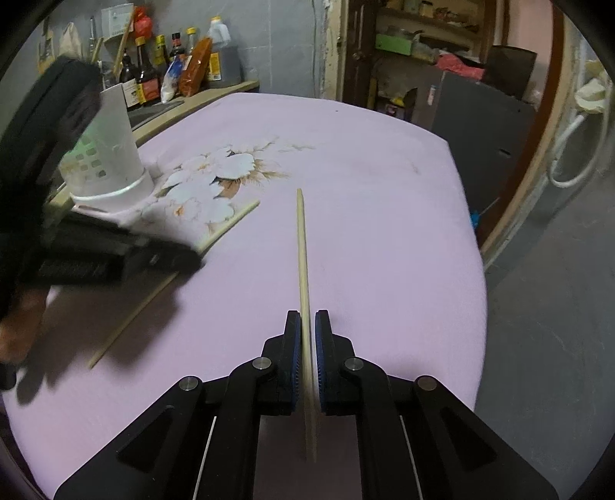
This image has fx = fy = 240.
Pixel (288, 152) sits 10 inches from the camera.
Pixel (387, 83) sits 55 inches from the camera.
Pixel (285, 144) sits 10 inches from the camera.
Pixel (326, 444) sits 3 inches from the camera.
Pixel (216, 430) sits 2 inches from the camera.
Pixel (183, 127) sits 13 inches from the camera.
